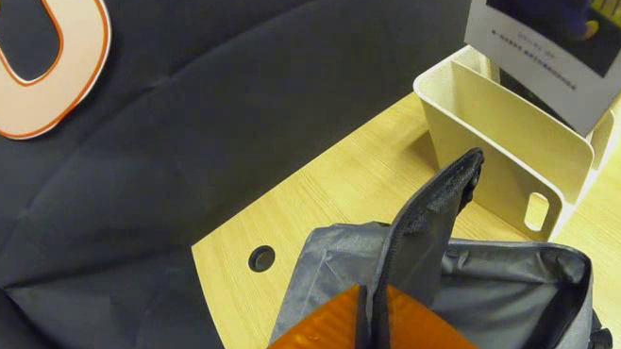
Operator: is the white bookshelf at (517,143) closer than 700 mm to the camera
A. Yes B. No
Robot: A. Yes
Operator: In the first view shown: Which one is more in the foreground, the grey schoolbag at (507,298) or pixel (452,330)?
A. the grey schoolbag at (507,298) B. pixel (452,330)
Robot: B. pixel (452,330)
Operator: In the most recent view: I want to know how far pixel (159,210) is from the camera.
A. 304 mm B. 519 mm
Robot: B. 519 mm
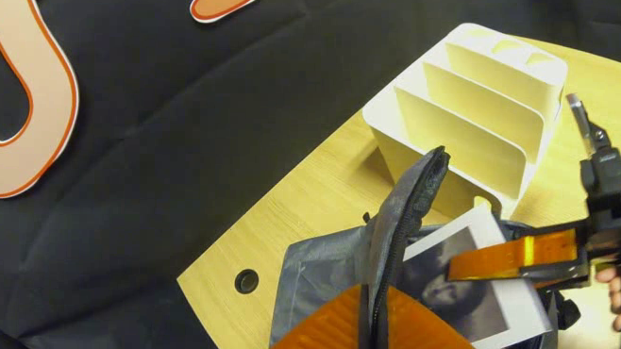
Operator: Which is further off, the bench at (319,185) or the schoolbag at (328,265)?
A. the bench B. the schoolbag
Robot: A. the bench
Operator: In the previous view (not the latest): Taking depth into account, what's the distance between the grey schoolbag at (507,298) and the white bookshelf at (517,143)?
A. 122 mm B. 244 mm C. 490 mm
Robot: B. 244 mm
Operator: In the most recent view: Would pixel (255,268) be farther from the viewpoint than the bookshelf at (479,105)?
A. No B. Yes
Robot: B. Yes
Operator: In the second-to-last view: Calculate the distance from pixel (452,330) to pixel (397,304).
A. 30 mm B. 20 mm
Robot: A. 30 mm
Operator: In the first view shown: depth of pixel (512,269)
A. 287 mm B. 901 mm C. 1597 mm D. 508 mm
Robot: A. 287 mm
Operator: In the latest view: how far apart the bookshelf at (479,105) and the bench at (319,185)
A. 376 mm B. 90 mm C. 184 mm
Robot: A. 376 mm
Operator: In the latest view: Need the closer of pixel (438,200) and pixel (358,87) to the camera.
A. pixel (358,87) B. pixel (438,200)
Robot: B. pixel (438,200)
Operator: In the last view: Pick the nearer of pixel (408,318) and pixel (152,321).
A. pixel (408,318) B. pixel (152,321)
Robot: A. pixel (408,318)
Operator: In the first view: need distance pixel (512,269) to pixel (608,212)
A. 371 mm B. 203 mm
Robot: B. 203 mm
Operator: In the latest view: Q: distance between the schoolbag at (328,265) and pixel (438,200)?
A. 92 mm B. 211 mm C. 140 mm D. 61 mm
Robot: B. 211 mm
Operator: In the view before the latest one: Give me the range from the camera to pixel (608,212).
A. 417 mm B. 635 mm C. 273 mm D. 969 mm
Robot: C. 273 mm
